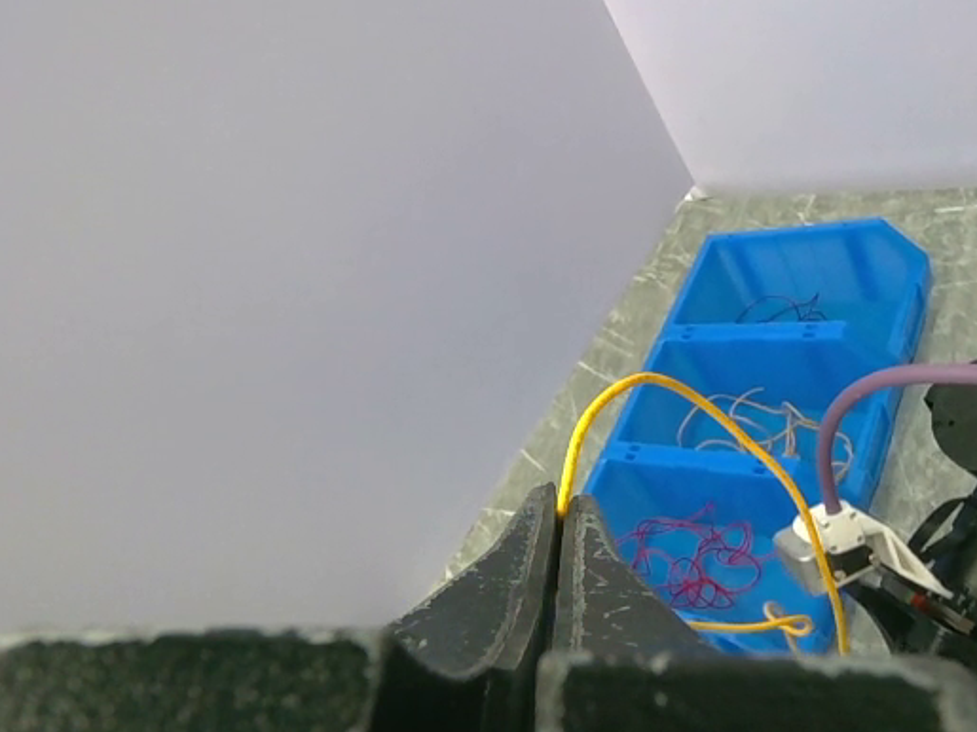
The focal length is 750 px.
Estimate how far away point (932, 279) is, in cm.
81.0
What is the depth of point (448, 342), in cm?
87.6
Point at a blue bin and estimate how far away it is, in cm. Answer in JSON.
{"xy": [854, 274], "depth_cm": 80.8}
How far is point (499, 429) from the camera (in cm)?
95.5
